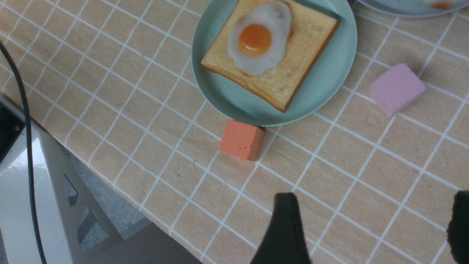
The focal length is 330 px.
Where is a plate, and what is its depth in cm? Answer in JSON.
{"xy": [233, 101], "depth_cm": 38.9}
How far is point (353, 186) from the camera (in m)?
0.34
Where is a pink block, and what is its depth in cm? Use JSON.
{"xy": [396, 89], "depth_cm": 31.2}
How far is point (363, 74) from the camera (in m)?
0.35
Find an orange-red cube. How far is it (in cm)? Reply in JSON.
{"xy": [243, 136], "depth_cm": 34.5}
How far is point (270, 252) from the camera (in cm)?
8.6
